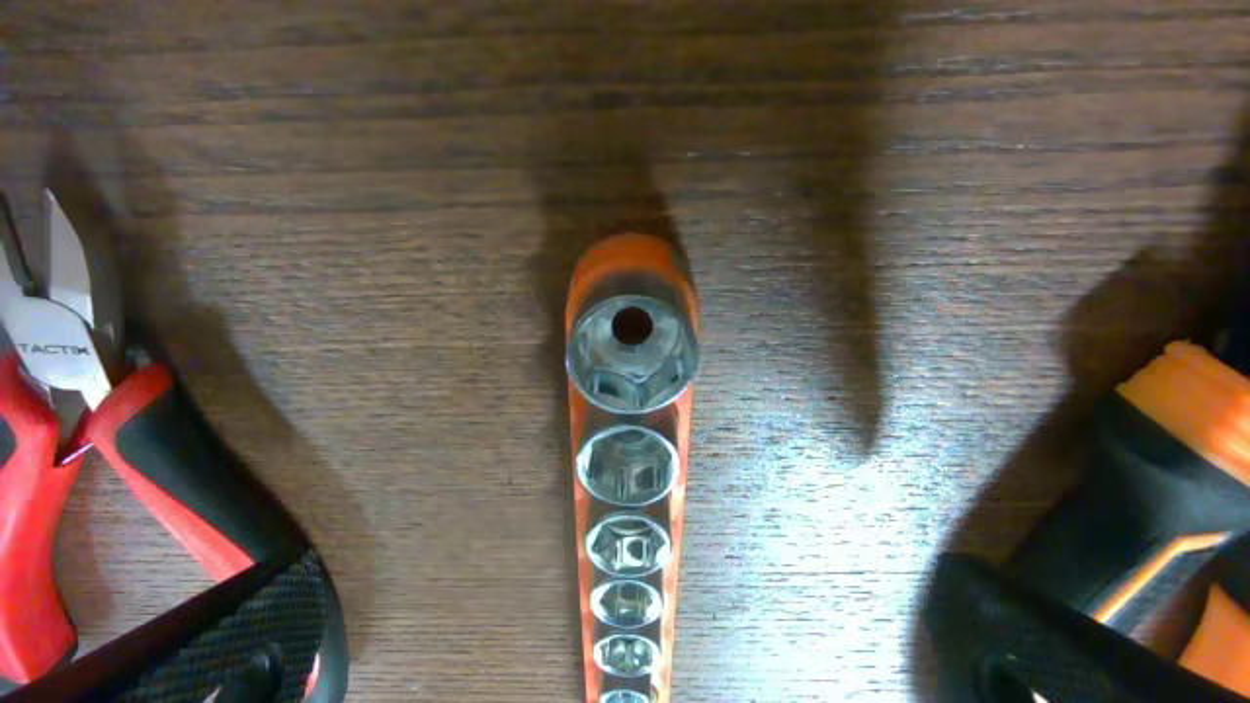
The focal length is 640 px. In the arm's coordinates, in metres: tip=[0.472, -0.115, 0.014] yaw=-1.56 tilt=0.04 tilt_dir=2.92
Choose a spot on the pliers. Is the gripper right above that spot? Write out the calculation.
Pliers: at (84, 401)
Where the gripper would land: (618, 582)
Offset right in the picture ~ -0.083 m
Offset up in the picture ~ 0.023 m
Picture right, in the arm's axes = (cos(yaw), sin(yaw)) = (cos(-1.56), sin(-1.56)) = (0.011, -1.000)
Picture up, in the arm's axes = (-sin(yaw), cos(yaw)) = (1.000, 0.011)
Move = offset right * picture right + offset up * picture up = -0.083 * (0.011, -1.000) + 0.023 * (1.000, 0.011) = (0.022, 0.083) m
Target = tip + move = (0.472, -0.115) + (0.022, 0.083) = (0.494, -0.032) m
Length of the move = sqrt(0.022**2 + 0.083**2) = 0.086 m
Lined up (within 0.02 m)? 0.086 >= 0.02, so no
